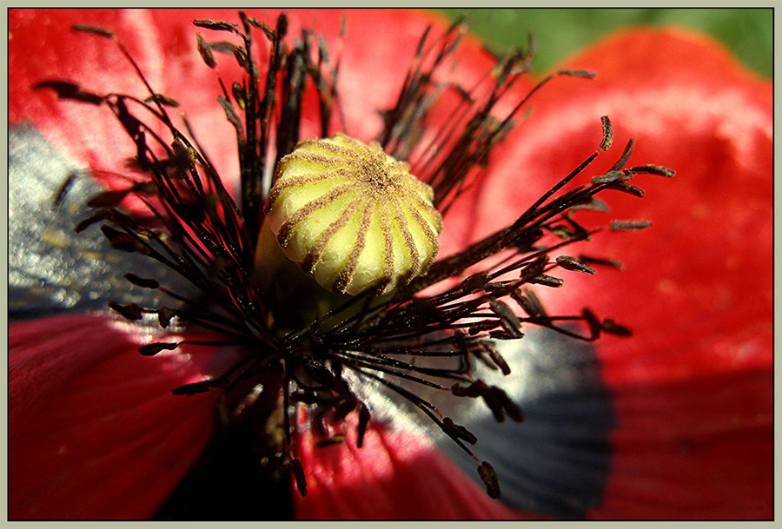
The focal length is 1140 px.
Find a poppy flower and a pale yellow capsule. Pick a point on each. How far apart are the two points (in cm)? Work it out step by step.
Poppy flower: at (561, 385), depth ~ 10.5 cm
Pale yellow capsule: at (353, 215), depth ~ 8.2 cm
Gap across the image ~ 2.4 cm
Depth gap = 10.5 - 8.2 = 2.3 cm
Straight-line distance = sqrt(gap across the image**2 + depth gap**2) = sqrt(2.4**2 + 2.3**2) = 3.3 cm
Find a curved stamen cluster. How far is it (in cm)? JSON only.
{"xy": [347, 242], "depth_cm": 8.1}
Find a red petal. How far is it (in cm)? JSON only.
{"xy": [668, 266], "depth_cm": 10.9}
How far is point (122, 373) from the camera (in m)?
0.087
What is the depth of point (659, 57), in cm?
11.6
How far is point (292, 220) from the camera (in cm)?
8.1
